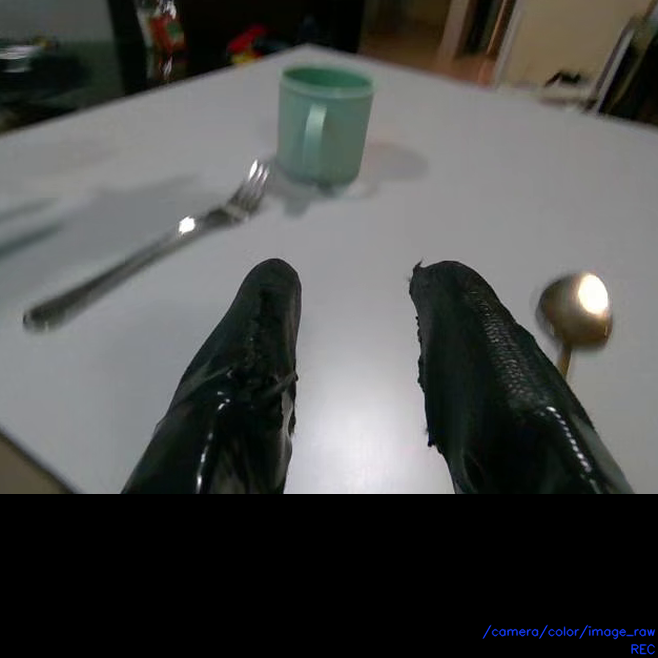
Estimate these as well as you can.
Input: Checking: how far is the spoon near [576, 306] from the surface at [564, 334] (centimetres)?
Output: 2.1 centimeters
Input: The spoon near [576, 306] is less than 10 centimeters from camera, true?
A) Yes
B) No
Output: B
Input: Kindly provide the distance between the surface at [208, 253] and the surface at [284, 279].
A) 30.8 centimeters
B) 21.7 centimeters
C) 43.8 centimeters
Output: B
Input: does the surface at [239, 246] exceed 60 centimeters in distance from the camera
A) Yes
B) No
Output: B
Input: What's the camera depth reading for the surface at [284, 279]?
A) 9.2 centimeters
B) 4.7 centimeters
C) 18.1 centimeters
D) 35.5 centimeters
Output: A
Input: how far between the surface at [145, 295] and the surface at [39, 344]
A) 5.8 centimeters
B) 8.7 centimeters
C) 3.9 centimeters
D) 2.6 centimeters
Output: A
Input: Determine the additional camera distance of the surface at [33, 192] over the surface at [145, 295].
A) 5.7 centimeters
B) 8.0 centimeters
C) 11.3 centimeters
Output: B
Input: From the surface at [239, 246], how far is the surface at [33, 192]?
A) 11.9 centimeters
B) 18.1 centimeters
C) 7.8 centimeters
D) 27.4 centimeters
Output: B
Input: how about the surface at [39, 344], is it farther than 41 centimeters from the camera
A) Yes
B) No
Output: B
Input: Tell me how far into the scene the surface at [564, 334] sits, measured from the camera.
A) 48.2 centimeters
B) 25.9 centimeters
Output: B
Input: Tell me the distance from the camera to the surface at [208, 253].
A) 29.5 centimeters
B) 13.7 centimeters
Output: A
